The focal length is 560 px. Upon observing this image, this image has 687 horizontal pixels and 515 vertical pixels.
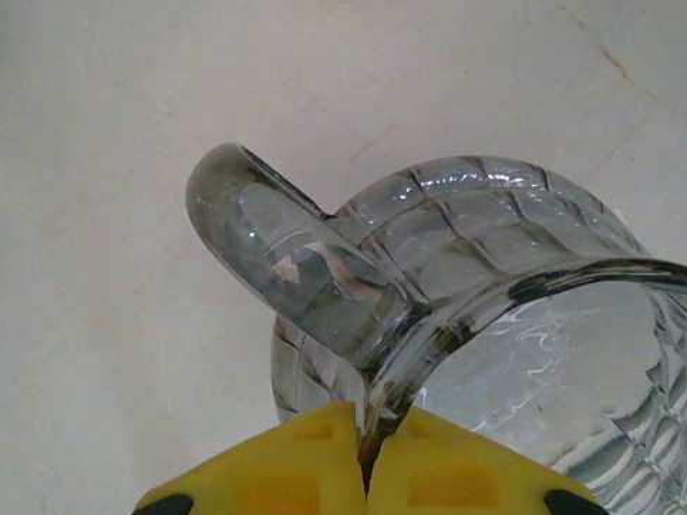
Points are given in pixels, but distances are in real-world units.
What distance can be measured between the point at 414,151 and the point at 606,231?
3.08 inches

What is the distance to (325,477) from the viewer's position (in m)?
0.070

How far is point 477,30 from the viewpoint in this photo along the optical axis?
0.196 m

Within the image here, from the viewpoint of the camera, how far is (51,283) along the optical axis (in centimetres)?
19.2

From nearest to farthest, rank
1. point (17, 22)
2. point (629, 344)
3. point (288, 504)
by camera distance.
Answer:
point (288, 504), point (629, 344), point (17, 22)

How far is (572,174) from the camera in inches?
8.14

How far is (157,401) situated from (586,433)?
0.141 meters

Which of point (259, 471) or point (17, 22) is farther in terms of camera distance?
point (17, 22)

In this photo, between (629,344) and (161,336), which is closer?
(629,344)

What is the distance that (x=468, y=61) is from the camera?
197mm

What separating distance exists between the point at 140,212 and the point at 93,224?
1.6 cm

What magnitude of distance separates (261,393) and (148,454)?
0.147 ft

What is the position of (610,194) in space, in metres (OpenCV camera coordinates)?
(0.102, -0.024, 0.209)

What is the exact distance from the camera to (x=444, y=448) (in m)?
0.075

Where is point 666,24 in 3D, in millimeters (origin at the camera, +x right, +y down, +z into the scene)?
(123, -89, 203)

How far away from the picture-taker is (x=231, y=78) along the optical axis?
0.190 m

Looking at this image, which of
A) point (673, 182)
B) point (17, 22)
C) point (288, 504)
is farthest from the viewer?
point (673, 182)

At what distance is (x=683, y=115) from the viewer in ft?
0.684

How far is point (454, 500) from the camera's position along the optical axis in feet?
0.239

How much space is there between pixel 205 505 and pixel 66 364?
0.512 feet

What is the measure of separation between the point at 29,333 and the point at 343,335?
0.486 ft

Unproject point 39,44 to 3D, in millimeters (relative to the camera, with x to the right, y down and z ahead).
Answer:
(-100, -70, 182)
